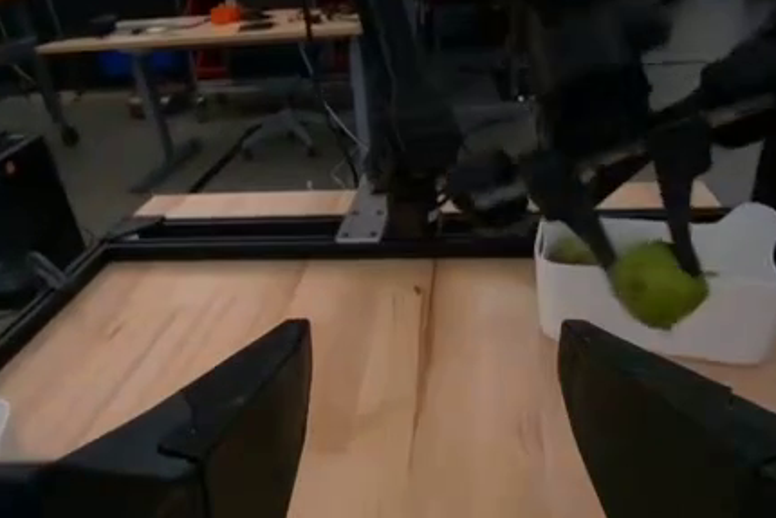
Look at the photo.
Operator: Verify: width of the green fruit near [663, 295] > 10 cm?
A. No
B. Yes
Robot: A
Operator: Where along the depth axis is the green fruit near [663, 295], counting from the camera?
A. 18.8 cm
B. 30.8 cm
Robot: B
